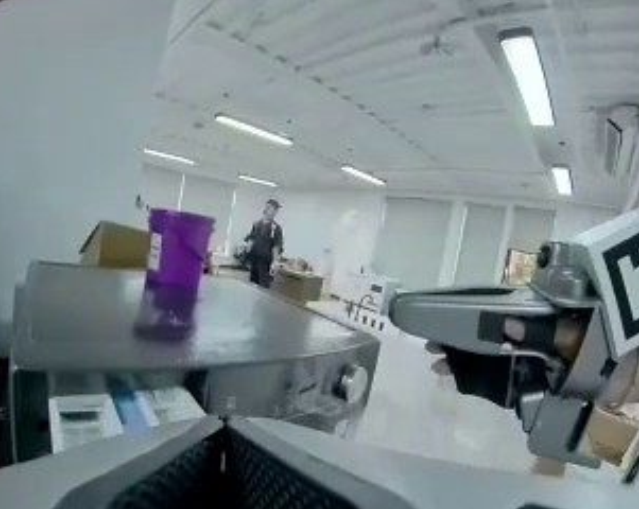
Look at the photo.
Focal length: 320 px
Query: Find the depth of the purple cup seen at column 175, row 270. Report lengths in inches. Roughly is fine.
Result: 26 inches.
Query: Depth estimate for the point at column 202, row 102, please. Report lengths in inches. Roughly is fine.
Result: 146 inches.
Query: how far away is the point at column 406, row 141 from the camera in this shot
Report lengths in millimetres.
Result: 4244 millimetres.
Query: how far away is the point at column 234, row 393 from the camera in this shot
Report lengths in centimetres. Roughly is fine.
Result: 36 centimetres.
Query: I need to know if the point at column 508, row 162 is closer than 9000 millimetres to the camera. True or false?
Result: True.
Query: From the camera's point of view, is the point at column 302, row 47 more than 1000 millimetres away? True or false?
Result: True.
